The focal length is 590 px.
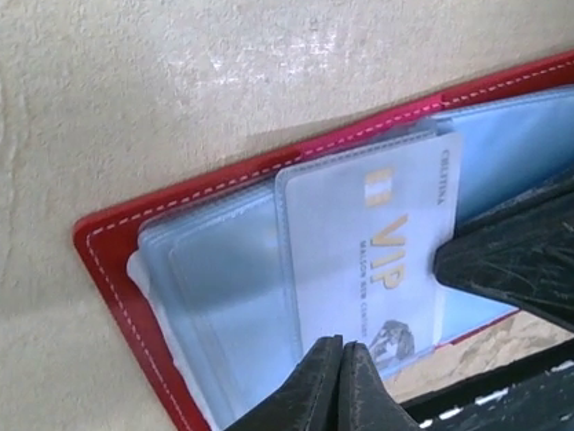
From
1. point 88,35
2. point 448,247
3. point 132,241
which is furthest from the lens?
point 448,247

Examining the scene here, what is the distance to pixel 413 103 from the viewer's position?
6.27 inches

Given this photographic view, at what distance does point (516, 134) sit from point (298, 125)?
6.7 centimetres

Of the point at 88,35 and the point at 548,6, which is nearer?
the point at 88,35

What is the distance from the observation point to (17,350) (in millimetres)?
157

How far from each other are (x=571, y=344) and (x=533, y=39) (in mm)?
167

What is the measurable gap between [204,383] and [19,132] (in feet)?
0.270

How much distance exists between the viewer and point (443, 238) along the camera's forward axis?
0.591 feet

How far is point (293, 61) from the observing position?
0.474ft

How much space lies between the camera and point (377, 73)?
0.505ft

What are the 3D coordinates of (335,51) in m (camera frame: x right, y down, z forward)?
(0.012, -0.040, 0.147)

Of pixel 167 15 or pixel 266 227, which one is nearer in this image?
pixel 167 15

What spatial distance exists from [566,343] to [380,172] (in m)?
0.170

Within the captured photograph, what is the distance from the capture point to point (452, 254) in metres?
0.176

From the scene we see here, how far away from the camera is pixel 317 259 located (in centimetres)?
16.5

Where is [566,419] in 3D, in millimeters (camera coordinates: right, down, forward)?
(150, 110, 294)

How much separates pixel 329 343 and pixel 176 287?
0.136 ft

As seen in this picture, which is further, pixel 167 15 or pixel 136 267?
pixel 136 267

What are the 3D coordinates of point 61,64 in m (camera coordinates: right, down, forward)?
(-0.044, -0.030, 0.128)

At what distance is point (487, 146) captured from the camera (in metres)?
0.169

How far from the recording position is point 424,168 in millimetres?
164

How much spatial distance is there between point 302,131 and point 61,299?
2.88 inches

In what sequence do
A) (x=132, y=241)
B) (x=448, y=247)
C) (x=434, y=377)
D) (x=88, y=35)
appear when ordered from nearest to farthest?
(x=88, y=35) → (x=132, y=241) → (x=448, y=247) → (x=434, y=377)
